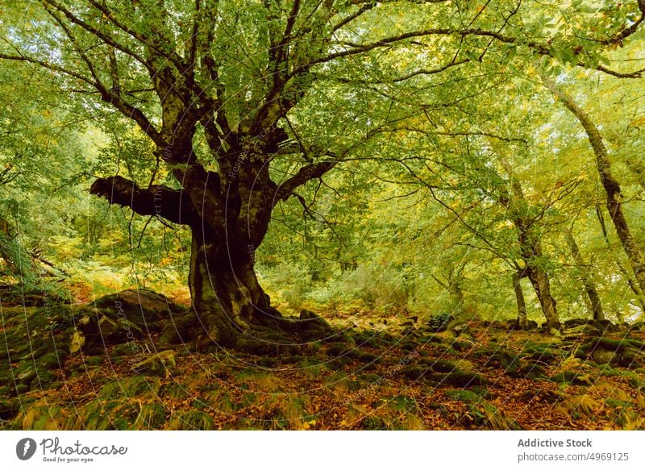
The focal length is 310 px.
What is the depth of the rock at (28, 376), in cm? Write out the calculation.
Edge pixels: (17, 382), (36, 369)
Physical size ≈ 32.6 cm
Size in pixels = √((36 − 17)² + (382 − 369)²) = 23 px
Depth = focal length × physical size ÷ size in pixels = 310 × 32.6 ÷ 23 = 439.4 cm
